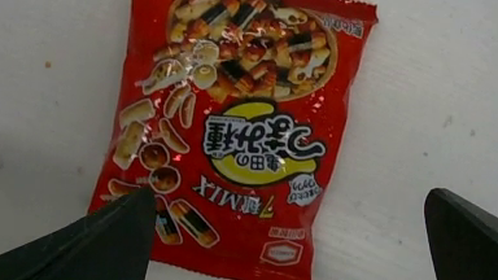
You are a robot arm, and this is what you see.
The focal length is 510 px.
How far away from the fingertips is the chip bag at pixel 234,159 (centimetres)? I'd put it at 7.6 centimetres.
